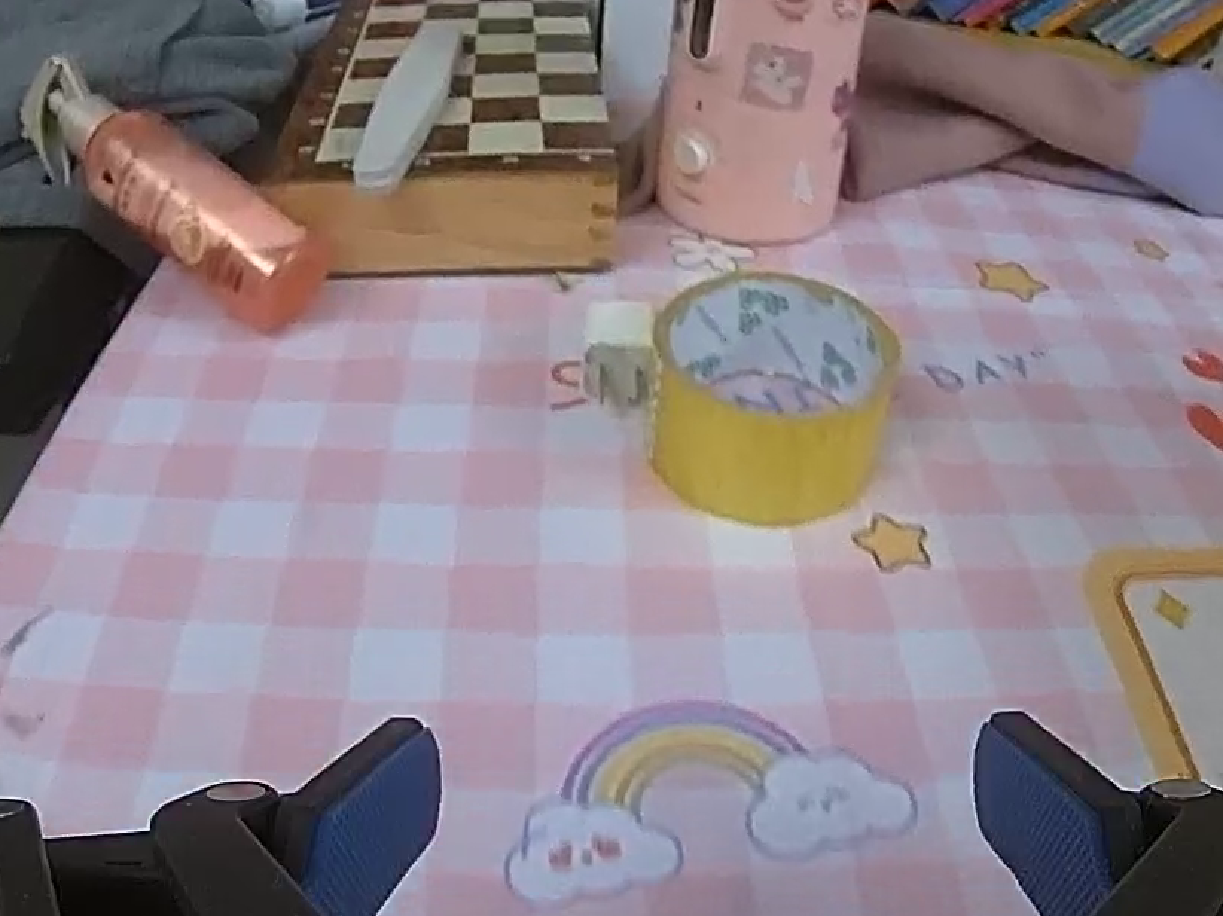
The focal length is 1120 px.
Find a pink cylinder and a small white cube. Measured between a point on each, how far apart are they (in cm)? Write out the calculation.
Pink cylinder: at (765, 51), depth ≈ 42.3 cm
Small white cube: at (616, 332), depth ≈ 37.5 cm
Gap across the image ≈ 13.2 cm
Depth gap = 42.3 - 37.5 = 4.8 cm
Total distance = √(gap across the image² + depth gap²) = √(13.2² + 4.8²) = 14.0 cm
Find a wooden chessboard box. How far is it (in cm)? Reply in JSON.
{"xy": [467, 127], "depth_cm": 44.1}
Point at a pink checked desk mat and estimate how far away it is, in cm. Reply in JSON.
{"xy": [350, 542], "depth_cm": 31.8}
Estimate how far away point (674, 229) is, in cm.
48.4
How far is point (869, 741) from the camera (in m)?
0.28
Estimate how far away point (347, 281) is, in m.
0.42
